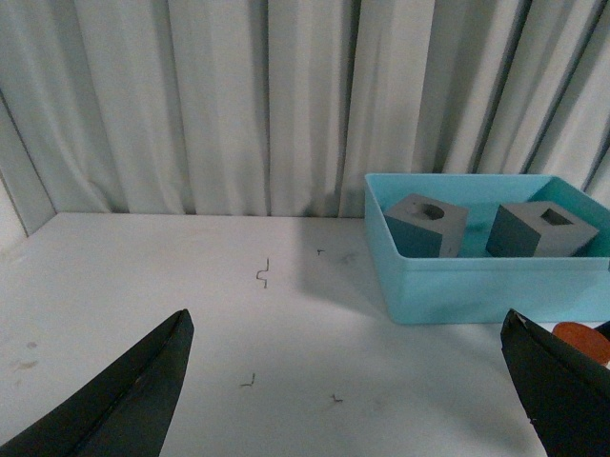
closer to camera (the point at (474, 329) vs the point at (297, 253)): The point at (474, 329)
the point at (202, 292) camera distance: 50.9 centimeters
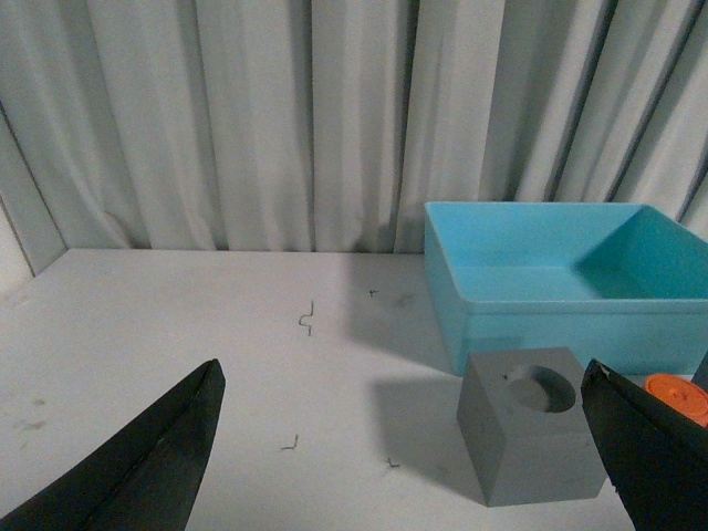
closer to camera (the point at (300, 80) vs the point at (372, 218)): The point at (300, 80)
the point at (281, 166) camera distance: 59.1 centimeters
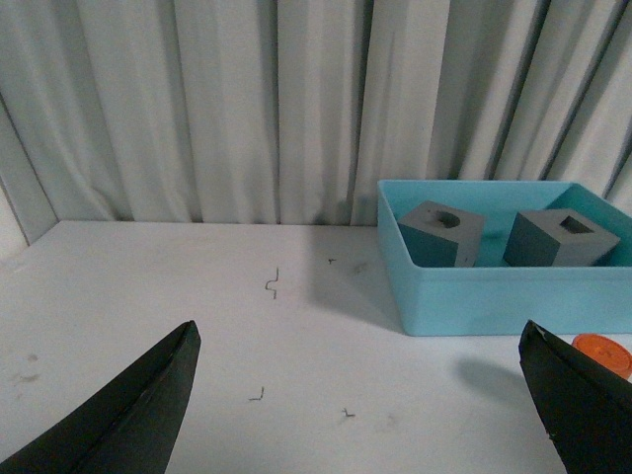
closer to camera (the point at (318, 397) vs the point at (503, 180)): The point at (318, 397)
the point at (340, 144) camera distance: 59.3 centimeters
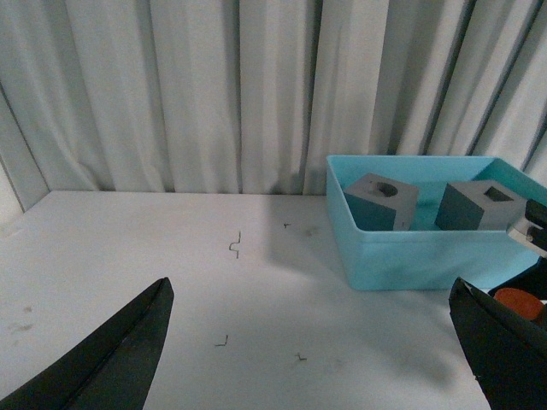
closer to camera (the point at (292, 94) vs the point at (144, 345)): The point at (144, 345)
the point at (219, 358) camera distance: 37.3 centimeters
